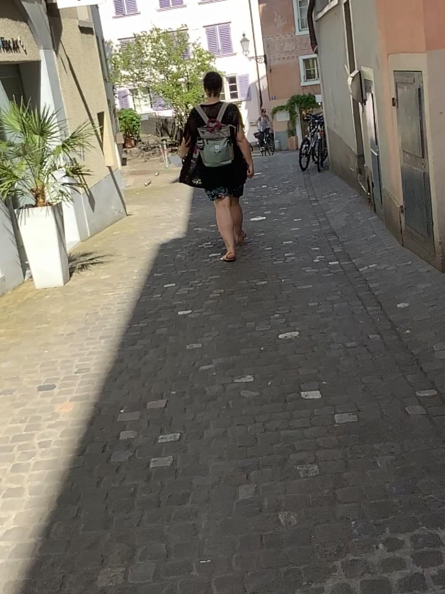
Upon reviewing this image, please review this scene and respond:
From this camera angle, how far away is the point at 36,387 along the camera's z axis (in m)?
4.11

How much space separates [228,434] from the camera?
3266mm

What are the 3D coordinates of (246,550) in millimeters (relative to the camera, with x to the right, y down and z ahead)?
(76, 783, 2437)

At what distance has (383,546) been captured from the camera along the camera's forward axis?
7.74 ft

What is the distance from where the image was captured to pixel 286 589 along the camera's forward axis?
2.23m

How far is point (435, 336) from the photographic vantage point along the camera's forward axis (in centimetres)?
409

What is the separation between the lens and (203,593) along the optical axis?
2.26m

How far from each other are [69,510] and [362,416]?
1.26 m

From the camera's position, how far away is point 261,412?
3445 millimetres

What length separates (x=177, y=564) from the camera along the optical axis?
2.41 m

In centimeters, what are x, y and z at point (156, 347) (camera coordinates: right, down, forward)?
(-38, 29, 451)

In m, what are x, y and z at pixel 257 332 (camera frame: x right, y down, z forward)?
(0.21, 0.21, 4.55)

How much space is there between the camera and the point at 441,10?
14.8ft
